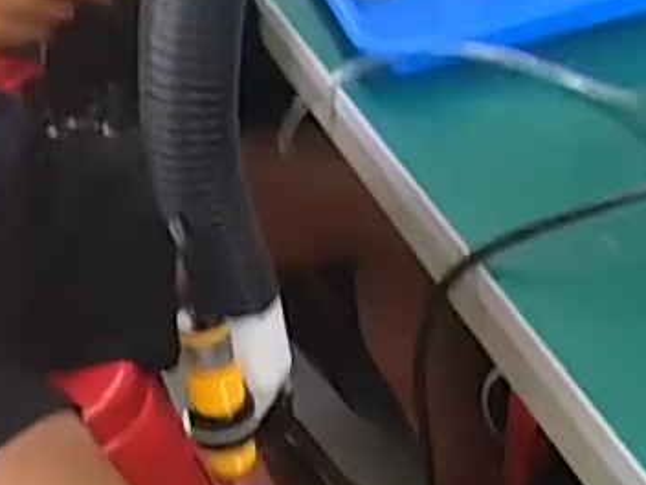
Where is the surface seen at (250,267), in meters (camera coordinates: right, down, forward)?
(-0.024, 0.009, 0.350)

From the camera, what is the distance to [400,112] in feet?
1.965

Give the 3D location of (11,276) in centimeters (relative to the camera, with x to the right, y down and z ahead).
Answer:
(-22.4, 2.6, 78.8)

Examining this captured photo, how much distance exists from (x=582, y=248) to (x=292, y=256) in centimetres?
57.9

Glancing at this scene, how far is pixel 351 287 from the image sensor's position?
3.471ft

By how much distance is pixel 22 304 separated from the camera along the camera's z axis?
0.797m

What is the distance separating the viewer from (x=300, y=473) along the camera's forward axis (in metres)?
1.166

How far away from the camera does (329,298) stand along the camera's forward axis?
1.068 m

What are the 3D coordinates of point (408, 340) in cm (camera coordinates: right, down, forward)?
(8.9, 10.3, 107.5)

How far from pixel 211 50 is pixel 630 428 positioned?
0.274m

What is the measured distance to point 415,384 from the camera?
1093mm

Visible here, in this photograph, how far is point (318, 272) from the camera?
1058 millimetres

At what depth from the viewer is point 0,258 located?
78.2cm

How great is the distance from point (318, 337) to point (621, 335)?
2.116 ft

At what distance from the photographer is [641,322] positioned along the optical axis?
0.477m

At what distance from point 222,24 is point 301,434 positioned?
0.889m

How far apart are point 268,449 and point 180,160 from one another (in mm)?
867

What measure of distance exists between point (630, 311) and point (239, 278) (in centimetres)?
21.9
